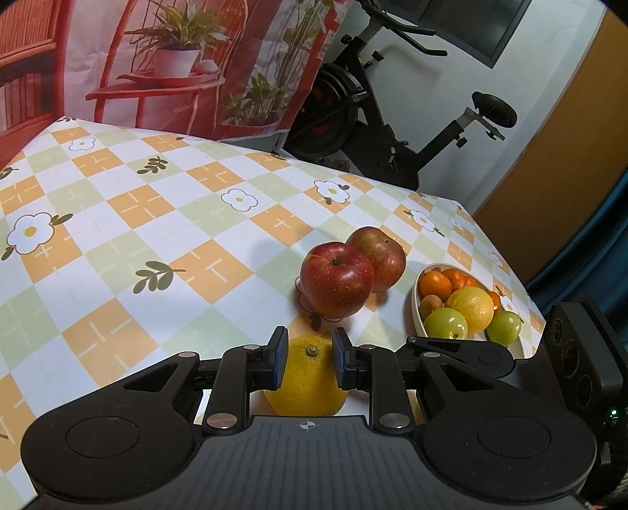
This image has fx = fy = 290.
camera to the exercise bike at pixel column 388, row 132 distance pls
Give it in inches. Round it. ~41 in.
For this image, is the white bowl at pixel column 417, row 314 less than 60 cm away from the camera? Yes.
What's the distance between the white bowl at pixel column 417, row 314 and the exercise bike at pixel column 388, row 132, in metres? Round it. ~0.98 m.
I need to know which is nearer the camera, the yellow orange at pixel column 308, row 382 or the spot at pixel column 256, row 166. The yellow orange at pixel column 308, row 382.
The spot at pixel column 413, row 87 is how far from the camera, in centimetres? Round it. ~122 cm.
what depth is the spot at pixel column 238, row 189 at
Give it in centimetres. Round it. ~34 cm.
